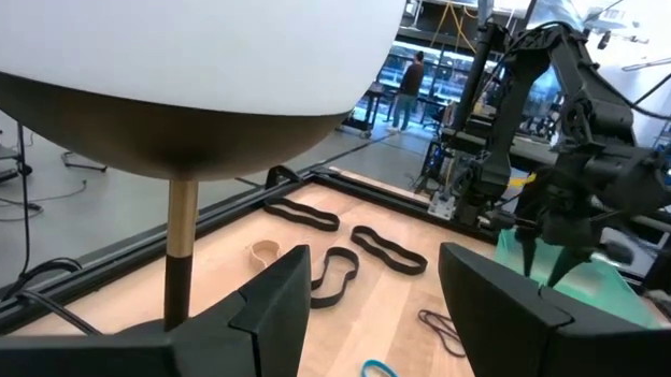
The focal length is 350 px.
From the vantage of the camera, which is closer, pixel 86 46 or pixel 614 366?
pixel 614 366

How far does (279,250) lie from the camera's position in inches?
19.92

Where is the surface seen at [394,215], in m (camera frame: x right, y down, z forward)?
(0.126, 0.058, 0.747)

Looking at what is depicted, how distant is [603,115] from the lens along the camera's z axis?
0.44 meters

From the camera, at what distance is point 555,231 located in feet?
1.47

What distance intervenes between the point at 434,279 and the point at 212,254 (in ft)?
1.09

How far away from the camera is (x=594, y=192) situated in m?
0.43

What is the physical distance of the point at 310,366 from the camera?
329 millimetres

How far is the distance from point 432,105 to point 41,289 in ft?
16.69

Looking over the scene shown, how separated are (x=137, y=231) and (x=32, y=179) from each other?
0.96 meters

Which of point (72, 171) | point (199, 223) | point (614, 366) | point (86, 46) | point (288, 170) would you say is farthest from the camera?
point (72, 171)

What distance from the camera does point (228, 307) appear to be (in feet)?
0.22

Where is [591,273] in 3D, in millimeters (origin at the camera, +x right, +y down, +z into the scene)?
(447, 148, 592)

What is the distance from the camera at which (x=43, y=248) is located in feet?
5.59

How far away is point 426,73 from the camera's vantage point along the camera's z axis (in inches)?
195.22

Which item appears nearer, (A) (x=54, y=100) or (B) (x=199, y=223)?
(A) (x=54, y=100)

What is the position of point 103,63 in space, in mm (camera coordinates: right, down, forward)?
(-65, -35, 98)

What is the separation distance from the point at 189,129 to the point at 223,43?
0.098 ft

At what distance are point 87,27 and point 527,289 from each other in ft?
0.42

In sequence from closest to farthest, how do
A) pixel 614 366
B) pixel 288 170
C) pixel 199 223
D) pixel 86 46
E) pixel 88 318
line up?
pixel 614 366 → pixel 86 46 → pixel 88 318 → pixel 199 223 → pixel 288 170

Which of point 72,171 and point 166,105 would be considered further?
point 72,171

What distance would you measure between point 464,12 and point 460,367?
5157mm

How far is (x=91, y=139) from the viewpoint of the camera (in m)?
0.12
